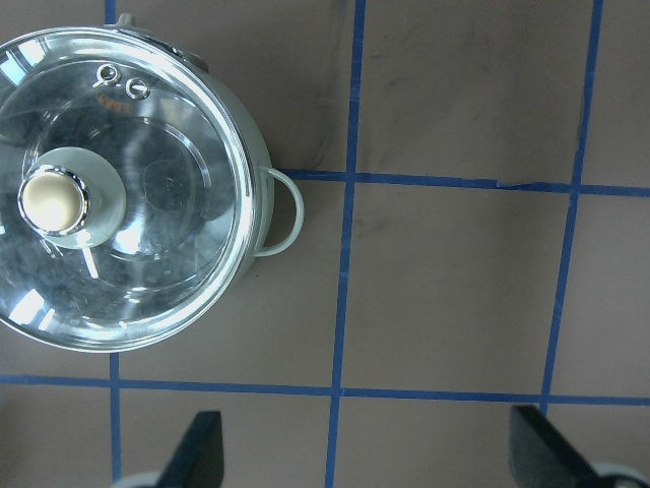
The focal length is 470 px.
<question>Which is the more distant of the point at <270, 472> and the lid at <153, 235>?</question>
<answer>point at <270, 472></answer>
<question>Is the point at <526, 450> farther from the camera than the point at <322, 354>, or is it the other way around?</question>
<answer>point at <322, 354></answer>
<question>Which is farther away in this picture, the point at <360, 116> or the point at <120, 260>?</question>
<answer>point at <360, 116></answer>
<question>What's the length of the vector from the lid at <153, 235> to the point at <234, 83> (centimeters)?</question>
<answer>17.8</answer>
<question>How far does the point at <234, 83> lie from the point of view of this shot (centimeters)?</question>
<answer>46.4</answer>
